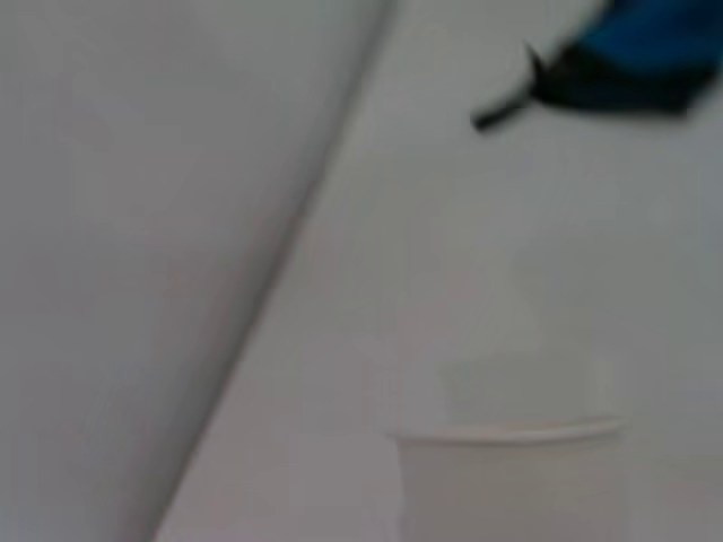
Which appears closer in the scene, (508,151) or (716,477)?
(716,477)

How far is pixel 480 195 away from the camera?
41.5cm

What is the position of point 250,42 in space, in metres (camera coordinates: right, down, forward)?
(-0.064, -0.144, 0.430)

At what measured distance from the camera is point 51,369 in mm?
316

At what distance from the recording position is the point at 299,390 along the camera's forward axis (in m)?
0.39

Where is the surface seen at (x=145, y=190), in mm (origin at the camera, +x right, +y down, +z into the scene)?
(-108, -43, 357)

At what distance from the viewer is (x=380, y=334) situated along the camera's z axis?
38.6 cm

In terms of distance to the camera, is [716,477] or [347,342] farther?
[347,342]

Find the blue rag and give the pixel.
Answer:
(633, 58)

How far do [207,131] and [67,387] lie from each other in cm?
16.4

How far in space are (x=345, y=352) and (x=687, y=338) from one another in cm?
17.3

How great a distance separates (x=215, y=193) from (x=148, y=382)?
116mm

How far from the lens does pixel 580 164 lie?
398mm

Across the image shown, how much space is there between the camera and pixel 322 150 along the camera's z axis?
1.653 ft

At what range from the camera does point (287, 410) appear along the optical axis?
15.04 inches

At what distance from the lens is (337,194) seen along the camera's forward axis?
0.48 meters

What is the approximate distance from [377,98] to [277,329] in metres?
0.22
